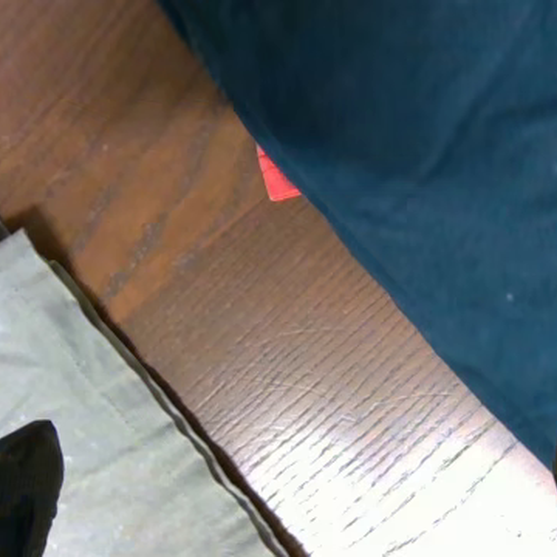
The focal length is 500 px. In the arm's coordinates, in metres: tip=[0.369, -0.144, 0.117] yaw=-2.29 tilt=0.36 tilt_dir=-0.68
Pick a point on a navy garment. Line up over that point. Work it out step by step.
Navy garment: pixel (540, 147)
Where the gripper would land: (309, 336)
Offset right in the picture ≈ 0.093 m
Offset up in the picture ≈ 0.079 m
Picture right, in the arm's axes = (cos(yaw), sin(yaw)) = (cos(-2.29), sin(-2.29)) = (-0.659, -0.752)
Picture up, in the arm's axes = (-sin(yaw), cos(yaw)) = (0.752, -0.659)
Move = offset right * picture right + offset up * picture up = 0.093 * (-0.659, -0.752) + 0.079 * (0.752, -0.659) = (-0.002, -0.122) m
Target = tip + move = (0.369, -0.144) + (-0.002, -0.122) = (0.367, -0.266) m
Distance to move = sqrt((-0.002)^2 + (-0.122)^2) = 0.122 m
Lined up to begin with (within 0.02 m)? 0.122 >= 0.02, so no
